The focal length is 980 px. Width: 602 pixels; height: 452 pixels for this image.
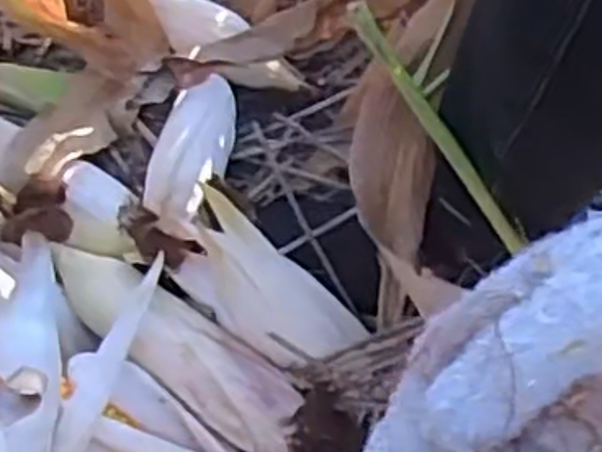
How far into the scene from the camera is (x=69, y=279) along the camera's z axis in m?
0.699

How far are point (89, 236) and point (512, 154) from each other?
321 millimetres

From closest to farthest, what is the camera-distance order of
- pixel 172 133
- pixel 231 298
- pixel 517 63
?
pixel 517 63
pixel 231 298
pixel 172 133

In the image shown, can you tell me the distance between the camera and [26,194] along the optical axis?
681 mm

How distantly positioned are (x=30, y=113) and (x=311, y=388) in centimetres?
34.9

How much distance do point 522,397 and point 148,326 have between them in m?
0.397

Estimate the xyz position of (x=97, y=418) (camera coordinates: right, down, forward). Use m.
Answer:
(-0.131, 0.124, 0.625)

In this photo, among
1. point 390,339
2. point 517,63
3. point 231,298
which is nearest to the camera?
point 517,63

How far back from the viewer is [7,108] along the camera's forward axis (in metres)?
0.820

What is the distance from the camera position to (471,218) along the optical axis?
617 mm

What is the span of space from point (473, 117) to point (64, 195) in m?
0.309

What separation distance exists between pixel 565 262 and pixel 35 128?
0.560 m

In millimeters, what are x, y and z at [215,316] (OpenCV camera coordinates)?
(-59, 63, 673)

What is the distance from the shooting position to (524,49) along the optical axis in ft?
1.556

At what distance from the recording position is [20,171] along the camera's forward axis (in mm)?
722

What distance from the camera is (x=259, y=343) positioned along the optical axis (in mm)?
663

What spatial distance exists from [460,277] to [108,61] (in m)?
0.375

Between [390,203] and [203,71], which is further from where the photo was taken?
[203,71]

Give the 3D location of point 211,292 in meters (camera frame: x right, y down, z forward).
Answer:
(-0.062, 0.046, 0.674)

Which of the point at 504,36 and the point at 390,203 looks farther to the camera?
the point at 390,203

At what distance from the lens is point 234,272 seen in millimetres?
663

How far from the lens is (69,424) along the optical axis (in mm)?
619

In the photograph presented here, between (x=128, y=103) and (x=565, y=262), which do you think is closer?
(x=565, y=262)
